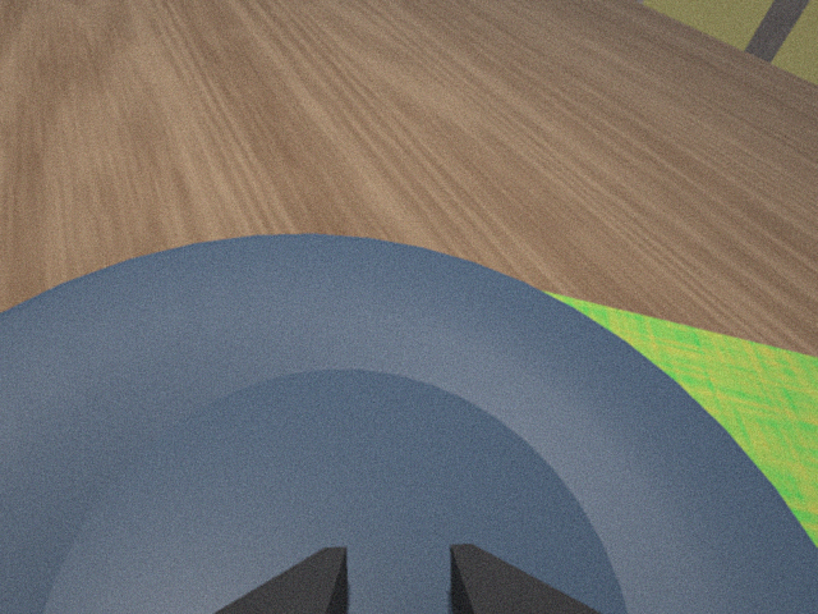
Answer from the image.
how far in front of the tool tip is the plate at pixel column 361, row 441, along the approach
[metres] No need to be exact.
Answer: Roughly 0.04 m.
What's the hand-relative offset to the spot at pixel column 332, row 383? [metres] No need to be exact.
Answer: Left: 0.02 m / up: 0.03 m / forward: 0.05 m.
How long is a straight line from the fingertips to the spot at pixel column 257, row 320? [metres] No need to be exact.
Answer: Roughly 0.09 m.
